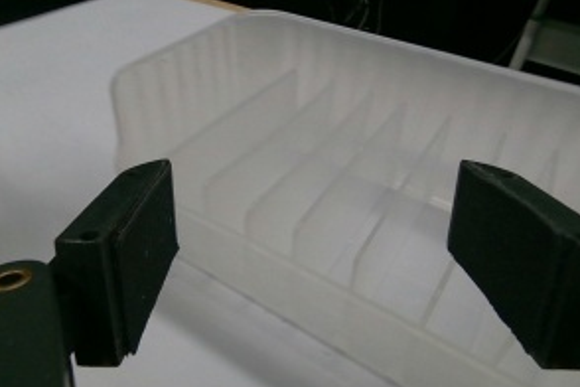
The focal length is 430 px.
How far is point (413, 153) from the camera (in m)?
0.259
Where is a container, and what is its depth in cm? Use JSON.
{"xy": [314, 121], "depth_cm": 25.3}
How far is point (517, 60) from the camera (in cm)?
149.6
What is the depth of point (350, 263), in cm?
22.9
